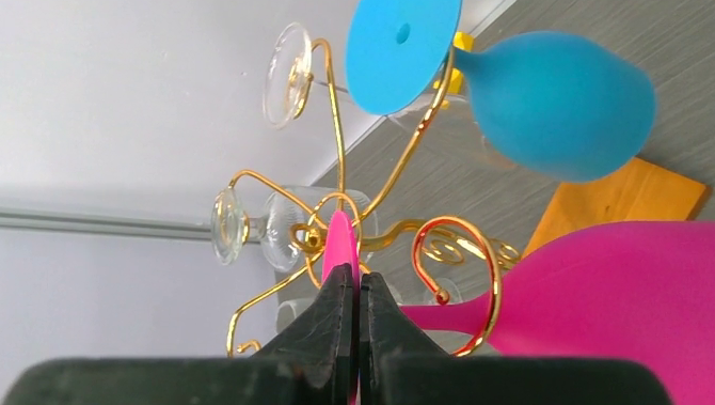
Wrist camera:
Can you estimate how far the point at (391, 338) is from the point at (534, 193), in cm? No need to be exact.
Roughly 48cm in a straight line.
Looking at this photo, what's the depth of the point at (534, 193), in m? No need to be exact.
The depth is 0.52m.
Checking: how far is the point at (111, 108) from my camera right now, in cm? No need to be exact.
It's about 66cm away.
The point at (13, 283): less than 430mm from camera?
no
